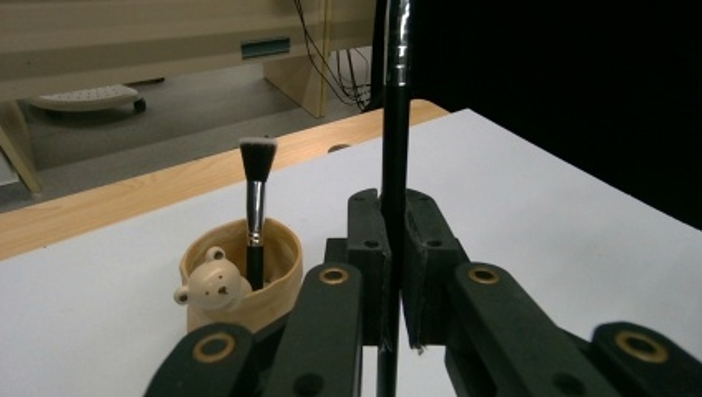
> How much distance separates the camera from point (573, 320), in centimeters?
Point (573, 320) sits about 31 centimeters away.
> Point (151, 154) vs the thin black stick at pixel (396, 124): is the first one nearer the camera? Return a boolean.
false
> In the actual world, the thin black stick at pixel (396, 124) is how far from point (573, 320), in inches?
12 inches or so.
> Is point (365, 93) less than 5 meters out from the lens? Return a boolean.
true
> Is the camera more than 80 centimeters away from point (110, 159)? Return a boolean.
true
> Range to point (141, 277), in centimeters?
Looks like 30 centimeters.
